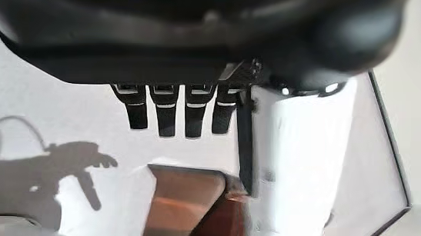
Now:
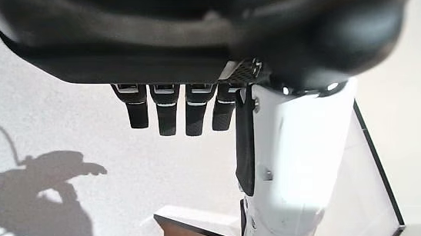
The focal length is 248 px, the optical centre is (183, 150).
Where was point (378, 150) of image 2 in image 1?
[389, 127]
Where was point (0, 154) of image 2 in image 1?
[7, 94]
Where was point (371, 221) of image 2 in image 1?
[375, 197]
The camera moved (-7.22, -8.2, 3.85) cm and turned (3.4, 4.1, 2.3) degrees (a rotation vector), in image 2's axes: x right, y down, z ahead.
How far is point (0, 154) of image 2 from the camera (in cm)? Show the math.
Match in image 1: (7, 94)
Lens distortion: small
Without the rotation = (7, 94) rotated by (-3.4, -4.1, -2.3) degrees = (-21, 114)
Disparity in y = 114 - 154 = -40 px
Pixels from centre = 114 - 150 = -36 px
Depth = (focal length * move down - pixels from centre * move ahead) / disparity = (248 * (-8.2) - (-36) * 3.85) / (-40) = (-2033.6 - (-138.6)) / (-40) = -1895 / (-40) = 47.4 cm
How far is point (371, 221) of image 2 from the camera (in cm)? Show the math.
Match in image 1: (375, 197)
Lens distortion: small
Without the rotation = (375, 197) rotated by (-3.4, -4.1, -2.3) degrees = (352, 202)
Disparity in x = 352 - 371 = -19 px
Pixels from centre = 352 - 183 = 169 px
Depth = (focal length * move right - pixels from centre * move ahead) / disparity = (248 * (-7.22) - 169 * 3.85) / (-19) = (-1790.56 - 650.65) / (-19) = -2441.21 / (-19) = 128.5 cm
